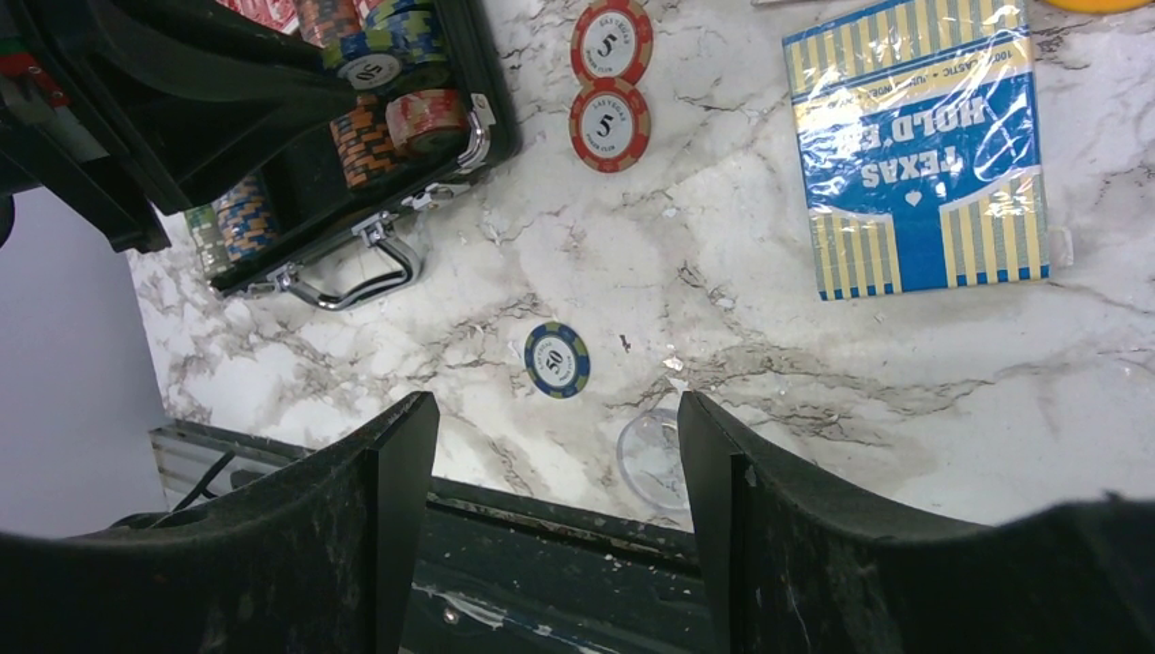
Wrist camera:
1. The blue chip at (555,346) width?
4.0 centimeters
